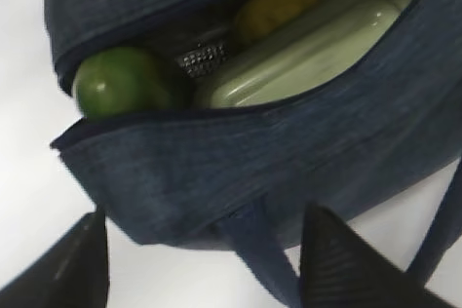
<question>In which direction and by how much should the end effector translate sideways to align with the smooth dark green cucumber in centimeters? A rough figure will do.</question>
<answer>3 centimetres left.</answer>
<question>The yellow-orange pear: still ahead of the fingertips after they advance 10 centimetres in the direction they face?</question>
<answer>Yes.</answer>
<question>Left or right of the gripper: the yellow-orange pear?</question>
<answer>Right.</answer>
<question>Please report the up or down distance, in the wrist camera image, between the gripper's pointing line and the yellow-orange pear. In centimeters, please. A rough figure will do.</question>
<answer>2 centimetres up.</answer>
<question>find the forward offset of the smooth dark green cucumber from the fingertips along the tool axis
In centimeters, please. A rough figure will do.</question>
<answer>Around 8 centimetres.</answer>
